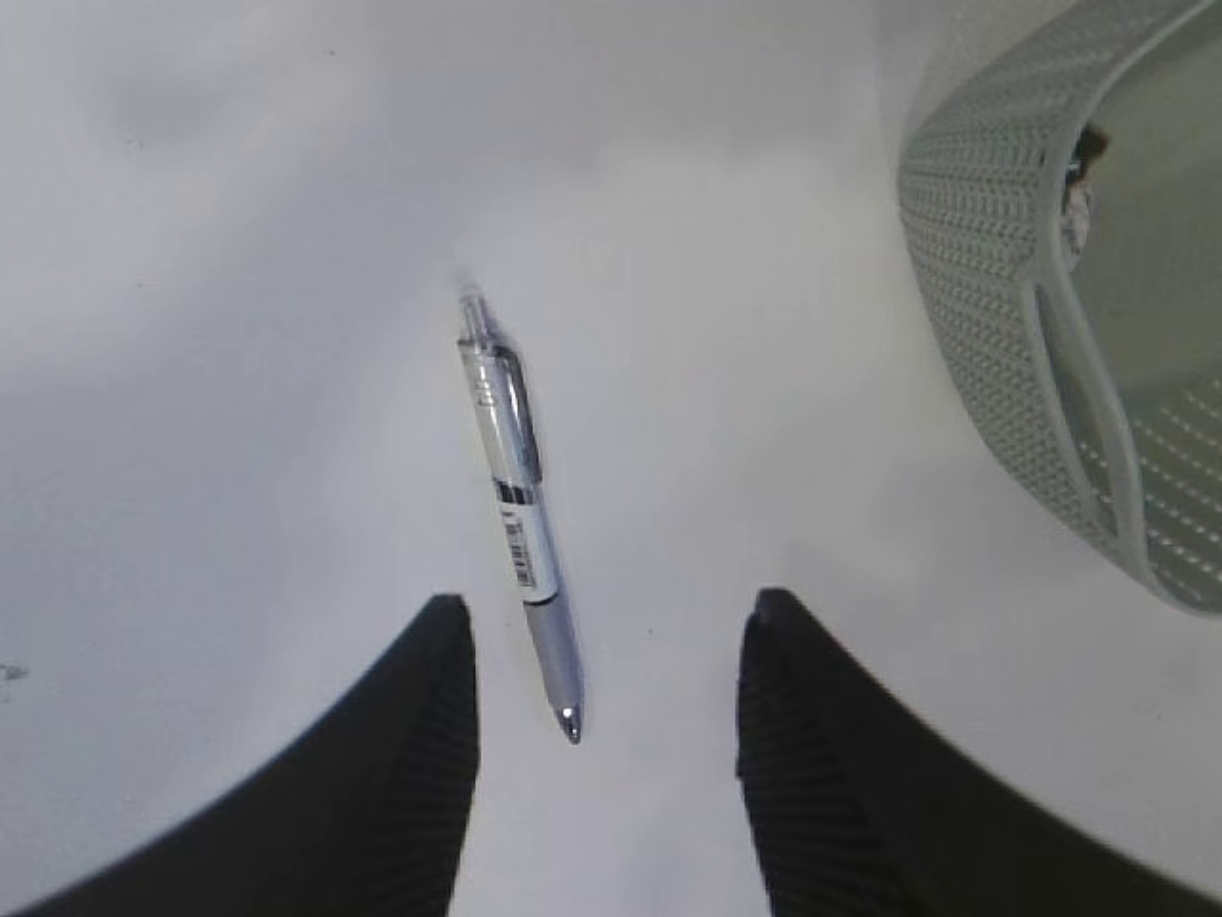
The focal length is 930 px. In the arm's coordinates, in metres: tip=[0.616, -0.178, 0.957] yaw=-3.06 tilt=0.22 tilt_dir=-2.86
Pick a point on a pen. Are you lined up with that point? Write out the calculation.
Pen: pixel (520, 507)
Going straight down, the gripper lands at: (476, 304)
Error right in the picture: about 0.008 m
Error up in the picture: about -0.059 m
Picture right, in the arm's axes = (cos(yaw), sin(yaw)) = (cos(-3.06), sin(-3.06)) = (-0.997, -0.082)
Picture up, in the arm's axes = (-sin(yaw), cos(yaw)) = (0.082, -0.997)
Move = error right * picture right + error up * picture up = 0.008 * (-0.997, -0.082) + (-0.059) * (0.082, -0.997) = (-0.013, 0.058) m
Target = tip + move = (0.616, -0.178) + (-0.013, 0.058) = (0.603, -0.120) m
Distance to move = sqrt((-0.013)^2 + 0.058^2) = 0.059 m
Lined up (within 0.02 m)? 0.059 >= 0.02, so no
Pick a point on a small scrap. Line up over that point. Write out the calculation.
Small scrap: pixel (1077, 228)
Going straight down, the gripper lands at: (476, 304)
Error right in the picture: about 0.182 m
Error up in the picture: about 0.017 m
Picture right, in the arm's axes = (cos(yaw), sin(yaw)) = (cos(-3.06), sin(-3.06)) = (-0.997, -0.082)
Picture up, in the arm's axes = (-sin(yaw), cos(yaw)) = (0.082, -0.997)
Move = error right * picture right + error up * picture up = 0.182 * (-0.997, -0.082) + 0.017 * (0.082, -0.997) = (-0.180, -0.032) m
Target = tip + move = (0.616, -0.178) + (-0.180, -0.032) = (0.436, -0.210) m
Distance to move = sqrt((-0.180)^2 + (-0.032)^2) = 0.183 m
Lined up before moving (within 0.02 m)? 0.183 >= 0.02, so no
